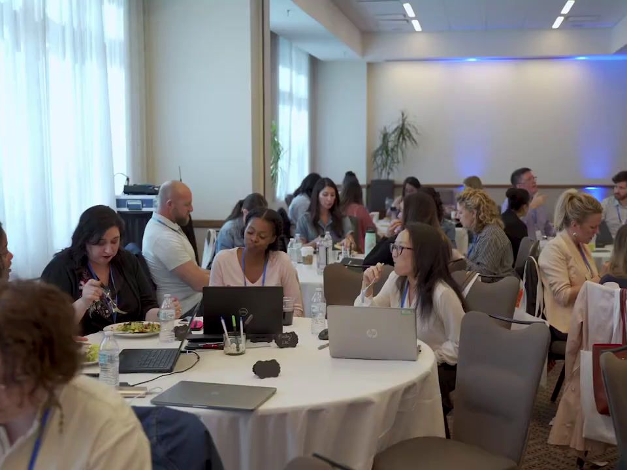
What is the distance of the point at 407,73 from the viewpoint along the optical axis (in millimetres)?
14690

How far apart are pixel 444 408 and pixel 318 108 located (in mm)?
11530

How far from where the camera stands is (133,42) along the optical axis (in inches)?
313

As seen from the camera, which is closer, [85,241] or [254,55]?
[85,241]

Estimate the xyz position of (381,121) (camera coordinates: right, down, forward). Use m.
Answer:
(1.38, -2.30, 14.82)

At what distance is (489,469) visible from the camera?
2.68 m

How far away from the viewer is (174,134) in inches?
329

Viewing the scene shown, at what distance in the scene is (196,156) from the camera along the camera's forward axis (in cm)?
837

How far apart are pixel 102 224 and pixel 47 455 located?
7.93ft

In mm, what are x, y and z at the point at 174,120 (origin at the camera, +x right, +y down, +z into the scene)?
(-1559, -1290, 8354)

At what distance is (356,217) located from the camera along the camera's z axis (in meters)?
7.73

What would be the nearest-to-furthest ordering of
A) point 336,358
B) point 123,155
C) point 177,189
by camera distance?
point 336,358 → point 177,189 → point 123,155

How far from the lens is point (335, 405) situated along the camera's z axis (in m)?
2.55

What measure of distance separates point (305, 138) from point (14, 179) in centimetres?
831

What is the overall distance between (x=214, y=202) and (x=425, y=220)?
11.3ft

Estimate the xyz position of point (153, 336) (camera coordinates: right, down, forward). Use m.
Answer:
(-0.74, 0.47, 3.47)

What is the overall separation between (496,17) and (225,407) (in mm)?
11272

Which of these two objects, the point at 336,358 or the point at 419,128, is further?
the point at 419,128

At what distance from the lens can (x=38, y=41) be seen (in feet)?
20.4

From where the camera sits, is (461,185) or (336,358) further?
(461,185)

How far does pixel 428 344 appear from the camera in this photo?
139 inches

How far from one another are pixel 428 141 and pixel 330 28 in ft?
13.9

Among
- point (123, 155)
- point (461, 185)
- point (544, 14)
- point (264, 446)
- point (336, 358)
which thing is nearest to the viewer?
point (264, 446)
